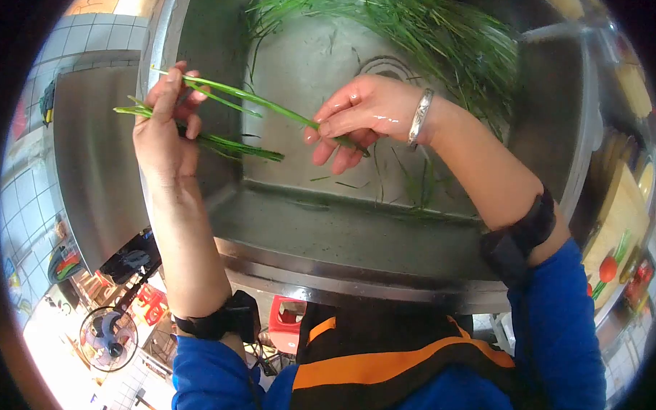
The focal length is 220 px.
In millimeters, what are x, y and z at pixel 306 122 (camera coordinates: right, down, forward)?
(-21, -76, 195)

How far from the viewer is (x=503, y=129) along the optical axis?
274 millimetres

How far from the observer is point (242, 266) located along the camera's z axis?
26.8 cm

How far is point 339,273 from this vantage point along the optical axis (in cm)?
25.1

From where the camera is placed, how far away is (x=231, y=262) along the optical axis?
0.269 m

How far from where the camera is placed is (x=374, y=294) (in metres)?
0.252

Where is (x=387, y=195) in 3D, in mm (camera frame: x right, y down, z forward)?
(102, -17, 370)

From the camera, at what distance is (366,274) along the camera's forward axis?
0.813 ft

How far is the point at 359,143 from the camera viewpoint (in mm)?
212

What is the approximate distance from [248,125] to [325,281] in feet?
0.964

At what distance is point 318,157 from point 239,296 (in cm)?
17.9

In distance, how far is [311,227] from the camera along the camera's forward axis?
1.038ft

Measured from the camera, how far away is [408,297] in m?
0.252

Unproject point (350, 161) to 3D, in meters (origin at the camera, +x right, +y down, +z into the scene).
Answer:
(0.021, -0.042, 0.211)
